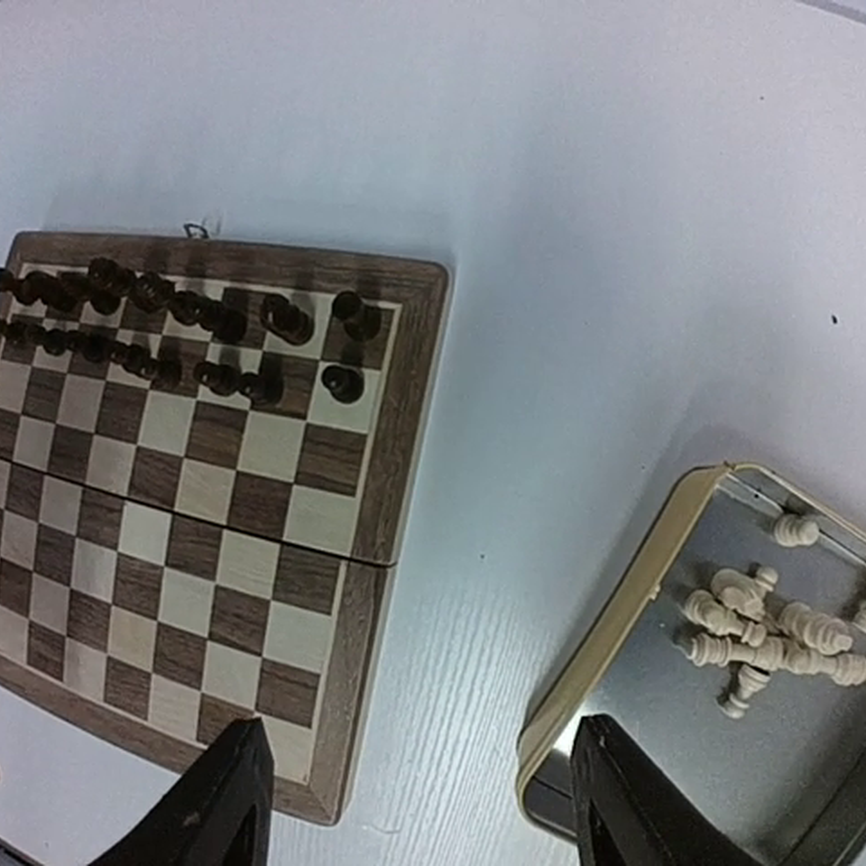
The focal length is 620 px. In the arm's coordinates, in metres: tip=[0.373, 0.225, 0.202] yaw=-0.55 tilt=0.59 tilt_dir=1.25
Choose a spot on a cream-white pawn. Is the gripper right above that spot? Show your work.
Cream-white pawn: at (704, 612)
Where the gripper would land: (485, 586)
Gap right in the picture ≈ 0.102 m
Gap up in the picture ≈ -0.013 m
Picture right, in the arm's axes = (cos(yaw), sin(yaw)) = (cos(-0.55), sin(-0.55)) = (0.853, -0.523)
Picture up, in the arm's axes = (-sin(yaw), cos(yaw)) = (0.523, 0.853)
Move = gap right × picture right + gap up × picture up = 0.102 × (0.853, -0.523) + (-0.013) × (0.523, 0.853) = (0.080, -0.064) m
New position = tip + move = (0.373, 0.225) + (0.080, -0.064) = (0.453, 0.161) m
Distance to move = √(0.080² + (-0.064)²) = 0.102 m
Lined up (within 0.02 m)? 0.102 ≥ 0.02, so no
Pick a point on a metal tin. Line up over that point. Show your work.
Metal tin: at (801, 776)
Where the gripper would land: (485, 586)
Gap right in the picture ≈ 0.175 m
Gap up in the picture ≈ -0.117 m
Picture right, in the arm's axes = (cos(yaw), sin(yaw)) = (cos(-0.55), sin(-0.55)) = (0.853, -0.523)
Picture up, in the arm's axes = (-sin(yaw), cos(yaw)) = (0.523, 0.853)
Move = gap right × picture right + gap up × picture up = 0.175 × (0.853, -0.523) + (-0.117) × (0.523, 0.853) = (0.088, -0.191) m
New position = tip + move = (0.373, 0.225) + (0.088, -0.191) = (0.461, 0.034) m
Distance to move = √(0.088² + (-0.191)²) = 0.210 m
Lined up before the move (within 0.02 m)? 0.210 ≥ 0.02, so no
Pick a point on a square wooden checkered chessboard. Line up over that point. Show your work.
Square wooden checkered chessboard: at (188, 542)
Where the gripper would land: (485, 586)
Gap right in the picture ≈ -0.145 m
Gap up in the picture ≈ 0.021 m
Picture right, in the arm's axes = (cos(yaw), sin(yaw)) = (cos(-0.55), sin(-0.55)) = (0.853, -0.523)
Picture up, in the arm's axes = (-sin(yaw), cos(yaw)) = (0.523, 0.853)
Move = gap right × picture right + gap up × picture up = -0.145 × (0.853, -0.523) + 0.021 × (0.523, 0.853) = (-0.113, 0.094) m
New position = tip + move = (0.373, 0.225) + (-0.113, 0.094) = (0.260, 0.319) m
Distance to move = √((-0.113)² + 0.094²) = 0.147 m
Lined up before the move (within 0.02 m)? 0.147 ≥ 0.02, so no
